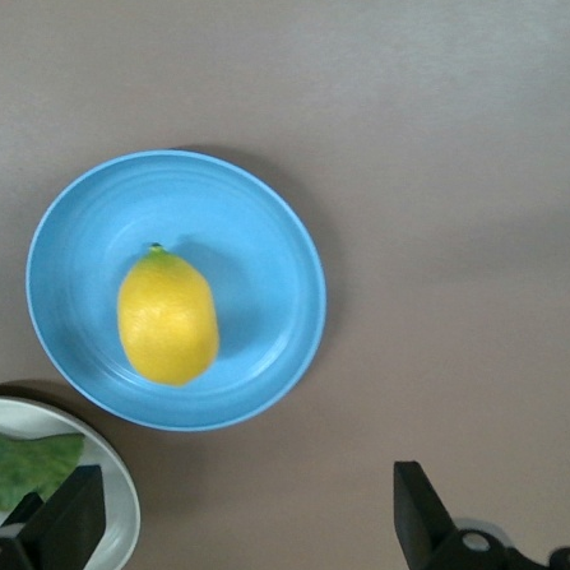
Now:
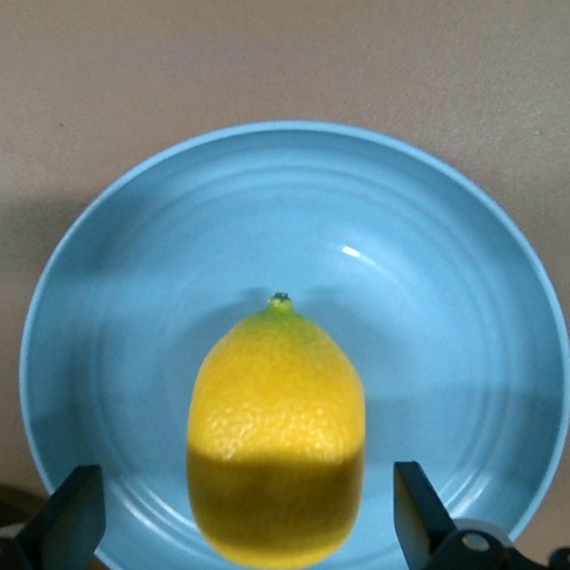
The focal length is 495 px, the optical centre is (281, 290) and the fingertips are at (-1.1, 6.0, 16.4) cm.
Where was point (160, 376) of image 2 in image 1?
[108, 301]
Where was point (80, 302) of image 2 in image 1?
[54, 267]
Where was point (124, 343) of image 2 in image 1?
[84, 286]
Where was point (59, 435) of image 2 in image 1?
[61, 345]
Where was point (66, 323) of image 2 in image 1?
[49, 280]
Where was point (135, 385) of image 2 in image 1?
[96, 309]
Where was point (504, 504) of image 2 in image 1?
[296, 351]
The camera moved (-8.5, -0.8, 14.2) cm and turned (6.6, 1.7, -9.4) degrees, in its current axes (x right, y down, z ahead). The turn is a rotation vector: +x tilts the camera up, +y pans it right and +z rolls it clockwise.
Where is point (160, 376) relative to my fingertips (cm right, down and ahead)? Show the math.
Same point in image 1: (108, 301)
Lens distortion: small
Corrected for the turn = (108, 301) rotated by (-6.6, -1.7, 9.4) degrees = (86, 328)
Disparity in x = 86 - 160 = -74 px
Pixels from centre = 86 - 281 = -195 px
Depth = (focal length * move right - pixels from centre * move ahead) / disparity = (495 * (-8.5) - (-195) * 14.2) / (-74) = (-4207.5 - (-2769)) / (-74) = -1438.5 / (-74) = 19.4 cm
Right of the camera = (x - centre x) * depth / focal length = (160 - 281) * 19.4 / 495 = -4.7 cm
Down from the camera = (y - centre y) * depth / focal length = (376 - 290) * 19.4 / 495 = 3.4 cm
From the fingertips = (right, down, depth) - fingertips = (-4.7, 3.4, 19.4) - (-1.1, 6.0, 16.4) = (-3.6, -2.6, 3.0) cm
Between the fingers? no
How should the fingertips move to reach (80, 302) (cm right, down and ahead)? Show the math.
Same point in image 1: (54, 267)
Lens distortion: small
Corrected for the turn = (54, 267) rotated by (-6.6, -1.7, 9.4) degrees = (39, 285)
Disparity in x = 39 - 80 = -41 px
Pixels from centre = 39 - 281 = -242 px
Depth = (focal length * move right - pixels from centre * move ahead) / disparity = (495 * (-8.5) - (-242) * 14.2) / (-41) = (-4207.5 - (-3436.4)) / (-41) = -771.1 / (-41) = 18.8 cm
Right of the camera = (x - centre x) * depth / focal length = (80 - 281) * 18.8 / 495 = -7.6 cm
Down from the camera = (y - centre y) * depth / focal length = (302 - 290) * 18.8 / 495 = 0.5 cm
From the fingertips = (right, down, depth) - fingertips = (-7.6, 0.5, 18.8) - (-1.1, 6.0, 16.4) = (-6.5, -5.5, 2.4) cm
Between the fingers? no
